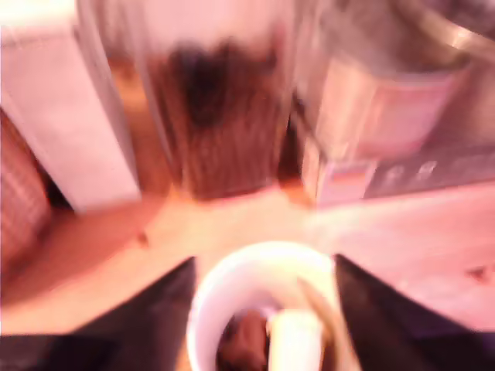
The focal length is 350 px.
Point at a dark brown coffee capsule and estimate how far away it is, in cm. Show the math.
Location: (244, 345)
Endpoints: (220, 340), (266, 340)
Span in the image = 266 - 220 = 46 px
Physical span: about 2.5 cm
Depth = focal length * physical span / span in the image = 350 * 2.5 / 46 = 19.0 cm
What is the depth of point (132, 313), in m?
0.091
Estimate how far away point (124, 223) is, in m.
0.277
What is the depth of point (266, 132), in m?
0.245
